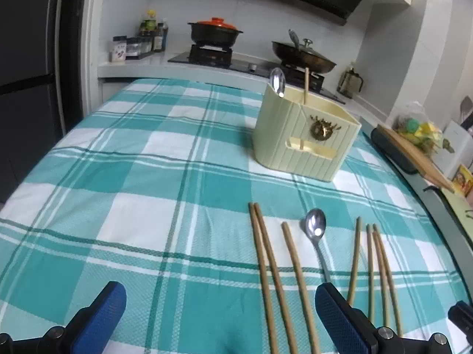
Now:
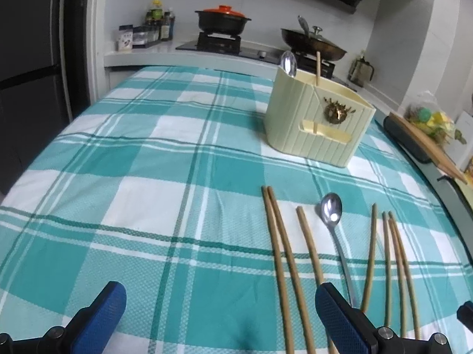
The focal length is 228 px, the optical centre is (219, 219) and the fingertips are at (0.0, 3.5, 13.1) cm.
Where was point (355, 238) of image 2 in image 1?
[339, 251]
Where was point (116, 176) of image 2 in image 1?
[109, 192]
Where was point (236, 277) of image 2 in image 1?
[224, 290]
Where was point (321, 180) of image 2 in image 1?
[306, 195]
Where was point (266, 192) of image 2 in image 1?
[252, 209]
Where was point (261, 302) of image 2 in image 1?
[247, 313]
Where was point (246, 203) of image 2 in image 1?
[233, 220]
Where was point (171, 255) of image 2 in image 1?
[163, 269]
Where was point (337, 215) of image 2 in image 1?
[321, 230]
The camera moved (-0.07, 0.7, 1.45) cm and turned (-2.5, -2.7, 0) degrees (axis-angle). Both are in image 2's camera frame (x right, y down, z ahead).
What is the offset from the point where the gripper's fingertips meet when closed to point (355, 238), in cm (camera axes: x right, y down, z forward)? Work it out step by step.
In image 1: (339, 251)
Lens distortion: too large to triangulate
Depth by eye: about 25.0 cm
Right of the camera: about 17.3 cm
Down from the camera: about 2.5 cm
Offset = (right, down, depth) - fingertips = (17.3, 2.5, 25.0) - (0.0, 3.5, 13.1) = (17.3, -1.0, 11.9) cm
If I closed now, would that point be between the fingertips? no
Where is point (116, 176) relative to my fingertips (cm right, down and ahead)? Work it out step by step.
In image 1: (109, 192)
Lens distortion: too large to triangulate
Depth by eye: about 25.8 cm
Right of the camera: about -12.8 cm
Down from the camera: about -5.3 cm
Offset = (right, down, depth) - fingertips = (-12.8, -5.3, 25.8) - (0.0, 3.5, 13.1) = (-12.8, -8.8, 12.7) cm
If I closed now, would that point be between the fingertips? no
